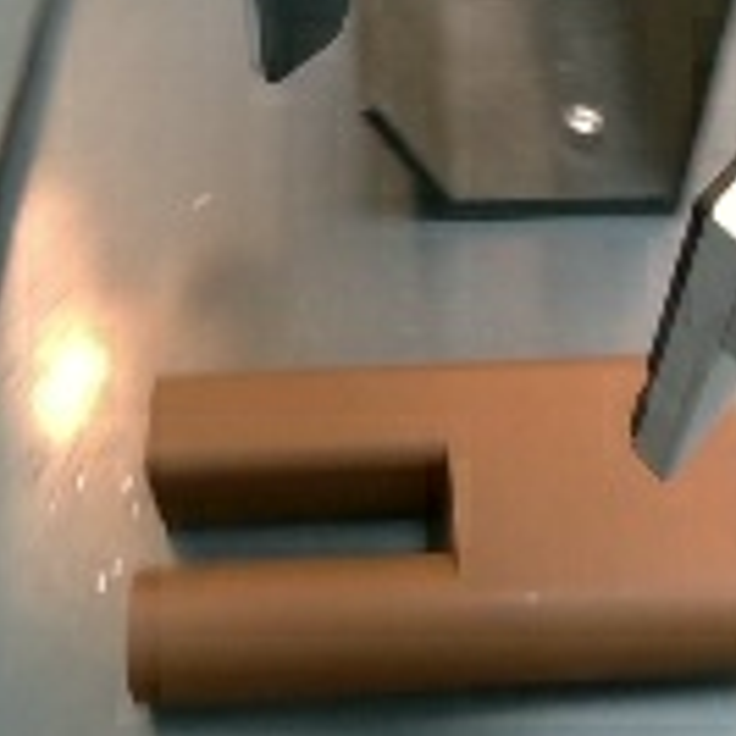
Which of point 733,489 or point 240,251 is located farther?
point 240,251

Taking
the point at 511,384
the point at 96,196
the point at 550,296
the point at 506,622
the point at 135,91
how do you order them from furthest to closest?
the point at 135,91
the point at 96,196
the point at 550,296
the point at 511,384
the point at 506,622

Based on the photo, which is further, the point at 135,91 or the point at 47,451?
the point at 135,91

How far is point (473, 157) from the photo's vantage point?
0.939ft

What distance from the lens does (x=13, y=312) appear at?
26.7 centimetres

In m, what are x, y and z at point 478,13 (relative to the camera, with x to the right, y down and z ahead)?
(0.042, -0.099, 0.323)

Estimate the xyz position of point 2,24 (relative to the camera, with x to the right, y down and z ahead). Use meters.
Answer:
(-0.127, -0.090, 0.307)

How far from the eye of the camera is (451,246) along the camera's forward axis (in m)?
0.28

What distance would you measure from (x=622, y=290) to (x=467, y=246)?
50mm

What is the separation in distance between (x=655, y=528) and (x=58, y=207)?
20.2 cm

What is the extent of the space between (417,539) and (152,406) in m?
0.07

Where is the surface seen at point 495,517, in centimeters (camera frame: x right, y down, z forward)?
(3.0, 2.6, 20.4)

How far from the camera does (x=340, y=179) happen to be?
0.29 metres

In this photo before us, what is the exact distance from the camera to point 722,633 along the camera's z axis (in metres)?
0.19

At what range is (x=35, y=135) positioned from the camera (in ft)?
1.00

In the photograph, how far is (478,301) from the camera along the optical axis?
0.873 feet

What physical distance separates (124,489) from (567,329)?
5.21 inches

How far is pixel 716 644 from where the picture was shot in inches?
7.61

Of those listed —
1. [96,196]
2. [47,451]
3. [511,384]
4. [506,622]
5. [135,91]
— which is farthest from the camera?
[135,91]

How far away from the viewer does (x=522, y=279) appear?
0.27 metres

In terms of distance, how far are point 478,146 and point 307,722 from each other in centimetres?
15.4

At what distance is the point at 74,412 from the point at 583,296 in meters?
0.15
